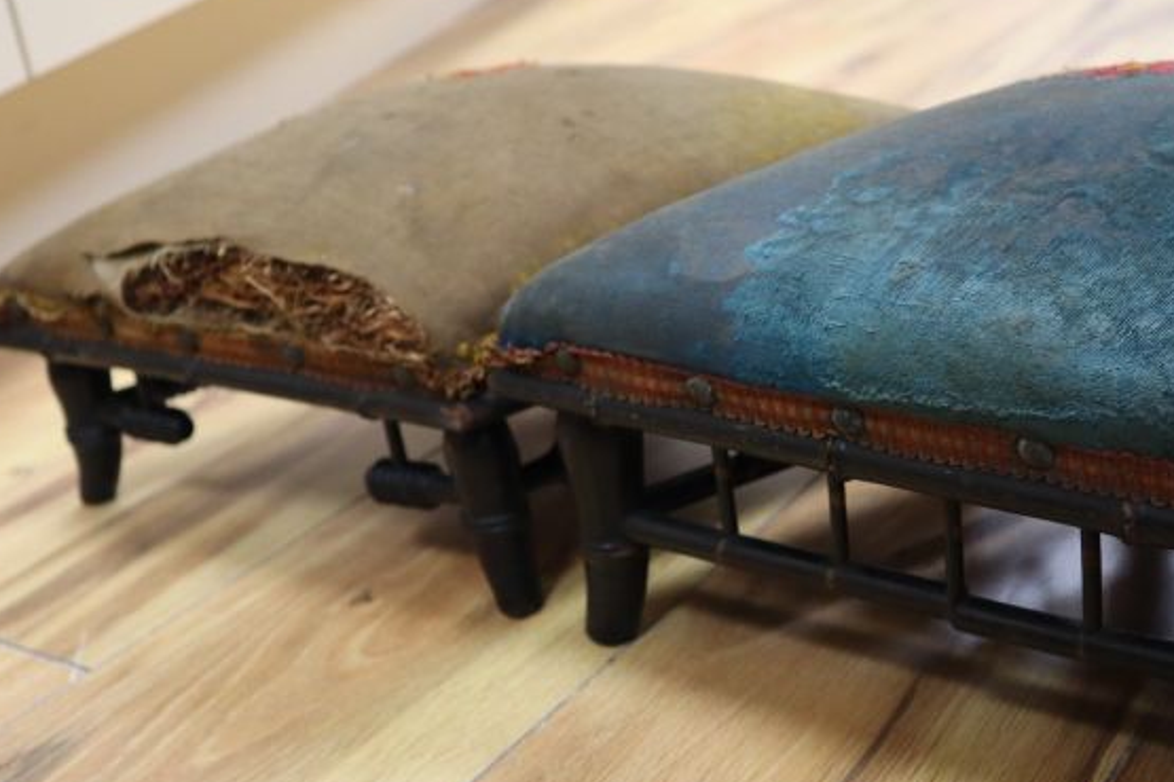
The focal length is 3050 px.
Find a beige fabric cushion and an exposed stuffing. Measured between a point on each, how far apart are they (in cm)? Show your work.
Beige fabric cushion: pixel (413, 206), depth ≈ 111.7 cm
Exposed stuffing: pixel (263, 296), depth ≈ 110.8 cm
Offset across the image ≈ 6.3 cm
Depth offset = 111.7 − 110.8 = 0.9 cm
Distance = √(offset across the image² + depth offset²) = √(6.3² + 0.9²) = 6.4 cm
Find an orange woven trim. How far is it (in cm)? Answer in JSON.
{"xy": [1156, 472], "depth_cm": 88.7}
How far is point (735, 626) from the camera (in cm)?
109.8
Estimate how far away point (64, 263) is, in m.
1.162
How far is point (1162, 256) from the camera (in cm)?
91.4
